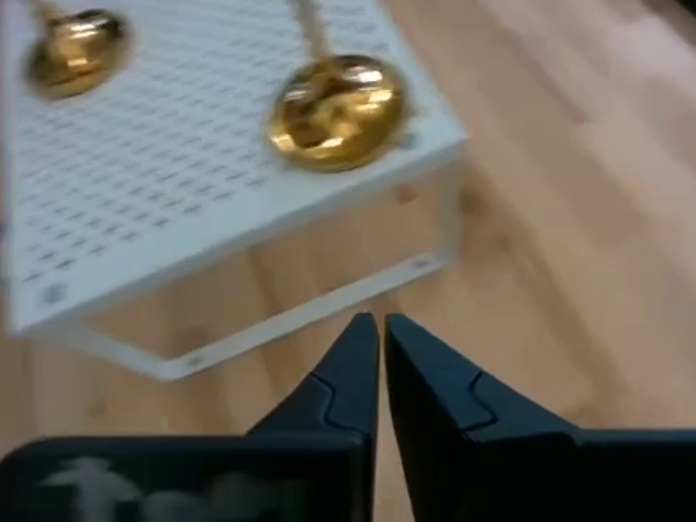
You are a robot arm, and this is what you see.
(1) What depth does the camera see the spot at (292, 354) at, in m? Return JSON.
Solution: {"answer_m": 0.322}
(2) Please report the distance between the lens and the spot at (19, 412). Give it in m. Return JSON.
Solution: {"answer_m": 0.336}
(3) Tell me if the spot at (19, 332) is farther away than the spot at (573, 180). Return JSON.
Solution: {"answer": false}
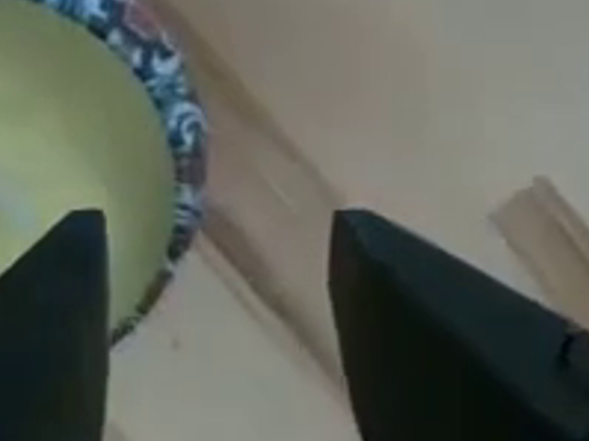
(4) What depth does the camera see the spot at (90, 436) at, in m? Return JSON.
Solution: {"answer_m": 0.090}
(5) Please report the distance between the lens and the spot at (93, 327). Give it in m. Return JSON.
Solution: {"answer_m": 0.086}
